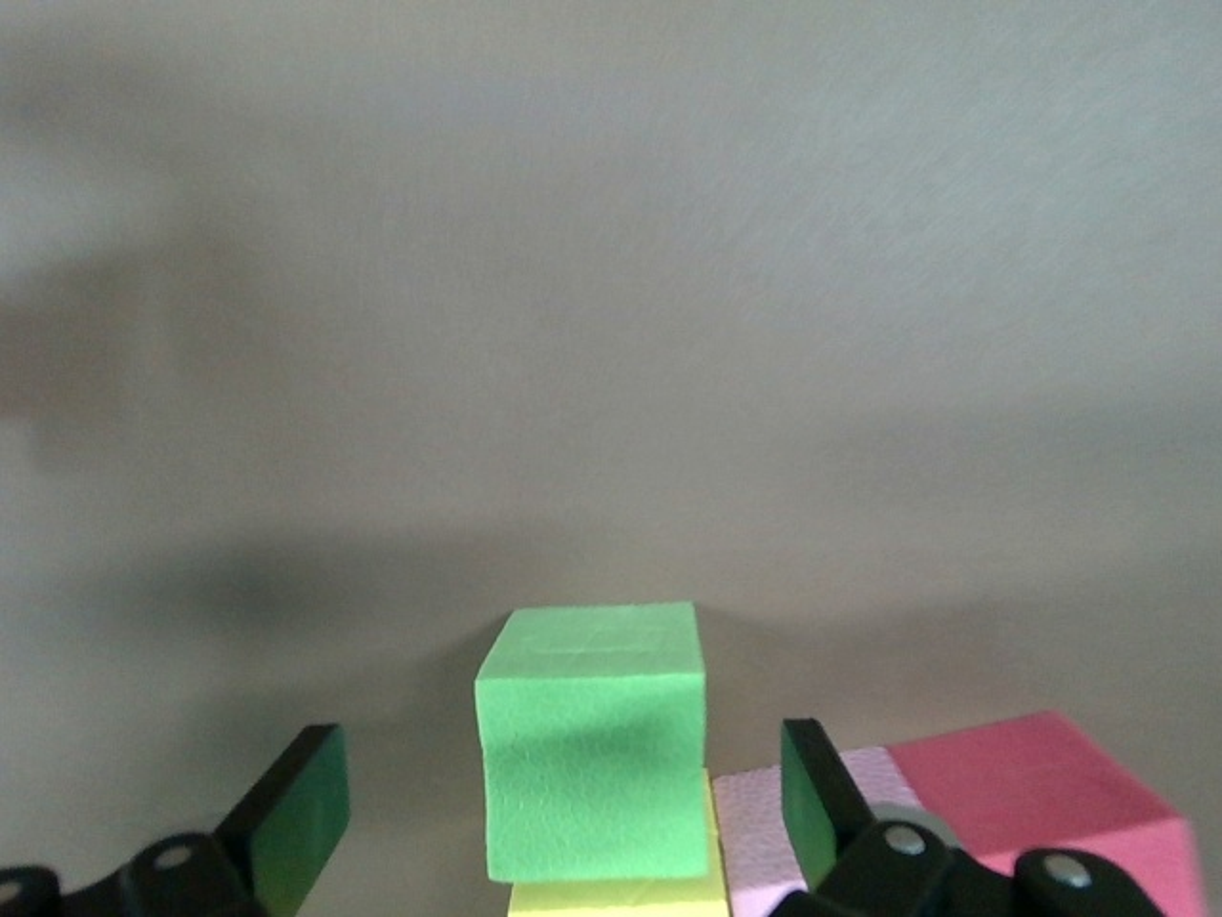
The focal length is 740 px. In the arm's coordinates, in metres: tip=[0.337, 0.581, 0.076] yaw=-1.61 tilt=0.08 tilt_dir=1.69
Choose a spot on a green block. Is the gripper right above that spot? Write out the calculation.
Green block: pixel (587, 692)
Going straight down, the gripper lands at: (580, 682)
Offset right in the image ≈ 0.002 m
Offset up in the image ≈ -0.003 m
Image right, in the arm's axes = (cos(yaw), sin(yaw)) = (cos(-1.61), sin(-1.61)) = (-0.039, -0.999)
Image up, in the arm's axes = (-sin(yaw), cos(yaw)) = (0.999, -0.039)
Move = offset right · image right + offset up · image up = 0.002 · (-0.039, -0.999) + (-0.003) · (0.999, -0.039) = (-0.003, -0.002) m
New position = tip + move = (0.337, 0.581) + (-0.003, -0.002) = (0.334, 0.579) m
Distance to move = √((-0.003)² + (-0.002)²) = 0.004 m
Lined up (within 0.02 m)? 0.004 < 0.02, so yes
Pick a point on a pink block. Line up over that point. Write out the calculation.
Pink block: pixel (1016, 784)
Going straight down, the gripper lands at: (580, 682)
Offset right in the image ≈ 0.129 m
Offset up in the image ≈ -0.049 m
Image right, in the arm's axes = (cos(yaw), sin(yaw)) = (cos(-1.61), sin(-1.61)) = (-0.039, -0.999)
Image up, in the arm's axes = (-sin(yaw), cos(yaw)) = (0.999, -0.039)
Move = offset right · image right + offset up · image up = 0.129 · (-0.039, -0.999) + (-0.049) · (0.999, -0.039) = (-0.054, -0.127) m
New position = tip + move = (0.337, 0.581) + (-0.054, -0.127) = (0.283, 0.454) m
Distance to move = √((-0.054)² + (-0.127)²) = 0.138 m
Lined up before the move (within 0.02 m)? 0.138 ≥ 0.02, so no
